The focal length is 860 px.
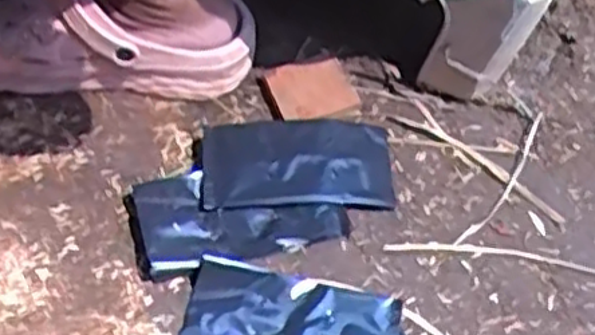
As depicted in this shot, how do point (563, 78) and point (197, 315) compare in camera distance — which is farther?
point (563, 78)

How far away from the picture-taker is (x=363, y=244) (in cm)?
64.7

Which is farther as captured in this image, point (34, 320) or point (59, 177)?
point (59, 177)

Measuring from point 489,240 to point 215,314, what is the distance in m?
0.214

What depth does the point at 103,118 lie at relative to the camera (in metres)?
0.688

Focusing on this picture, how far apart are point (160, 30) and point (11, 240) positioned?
0.637 ft

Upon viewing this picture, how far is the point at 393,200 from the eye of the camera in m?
0.669

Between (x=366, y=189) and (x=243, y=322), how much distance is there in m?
0.139

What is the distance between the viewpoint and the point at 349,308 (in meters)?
0.618

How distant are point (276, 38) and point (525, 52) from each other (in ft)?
0.681

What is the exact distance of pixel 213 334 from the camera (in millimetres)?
614

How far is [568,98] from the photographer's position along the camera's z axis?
69.7 centimetres

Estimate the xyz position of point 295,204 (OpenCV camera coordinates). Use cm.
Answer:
(-0.1, 2.8, 64.4)

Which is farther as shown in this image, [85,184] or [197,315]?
[85,184]

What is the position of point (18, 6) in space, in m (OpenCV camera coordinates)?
(-0.217, -0.125, 0.679)

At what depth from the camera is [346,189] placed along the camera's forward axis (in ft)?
2.145

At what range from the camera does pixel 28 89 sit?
0.723m

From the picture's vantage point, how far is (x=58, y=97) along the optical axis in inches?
27.92

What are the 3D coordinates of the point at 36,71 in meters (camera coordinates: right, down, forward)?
(-0.211, -0.077, 0.706)

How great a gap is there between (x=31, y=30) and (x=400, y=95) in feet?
0.962

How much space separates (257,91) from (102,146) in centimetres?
13.1
